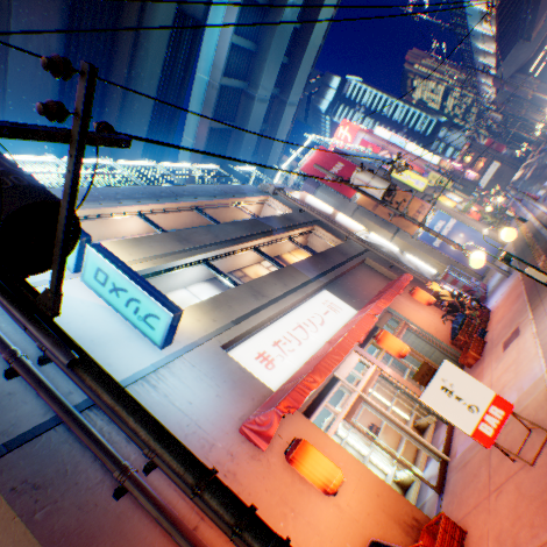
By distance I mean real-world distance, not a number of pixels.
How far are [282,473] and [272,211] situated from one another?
49.3 ft

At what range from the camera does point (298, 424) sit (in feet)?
23.5

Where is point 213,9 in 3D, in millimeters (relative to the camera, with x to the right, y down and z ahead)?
(-4561, -20228, 29488)

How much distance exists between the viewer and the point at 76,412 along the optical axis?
528cm

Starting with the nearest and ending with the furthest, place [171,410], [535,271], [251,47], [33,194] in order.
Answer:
[33,194] < [171,410] < [535,271] < [251,47]

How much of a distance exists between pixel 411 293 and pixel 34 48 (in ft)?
71.0

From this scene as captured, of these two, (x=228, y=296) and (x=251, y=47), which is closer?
(x=228, y=296)

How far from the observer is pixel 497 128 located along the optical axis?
58087 millimetres

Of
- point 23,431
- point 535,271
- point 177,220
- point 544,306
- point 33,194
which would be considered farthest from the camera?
point 177,220

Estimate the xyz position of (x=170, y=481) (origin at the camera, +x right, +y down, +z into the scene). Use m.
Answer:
(-1.48, 3.01, 5.32)

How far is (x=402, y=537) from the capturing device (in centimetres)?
597

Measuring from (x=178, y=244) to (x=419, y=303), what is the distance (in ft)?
32.8

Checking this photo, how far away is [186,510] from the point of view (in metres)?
5.07

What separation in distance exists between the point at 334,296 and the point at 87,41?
21.5m

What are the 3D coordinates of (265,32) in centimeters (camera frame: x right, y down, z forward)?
(-57, -1981, 3135)

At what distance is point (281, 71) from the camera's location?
36.8 meters

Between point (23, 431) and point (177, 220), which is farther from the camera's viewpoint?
point (177, 220)

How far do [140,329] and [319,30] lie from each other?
122ft

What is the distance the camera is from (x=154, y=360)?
714 cm

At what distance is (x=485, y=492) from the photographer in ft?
19.0

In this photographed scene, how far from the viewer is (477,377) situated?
1013 cm

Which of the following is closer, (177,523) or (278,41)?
(177,523)

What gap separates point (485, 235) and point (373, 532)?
21365 mm
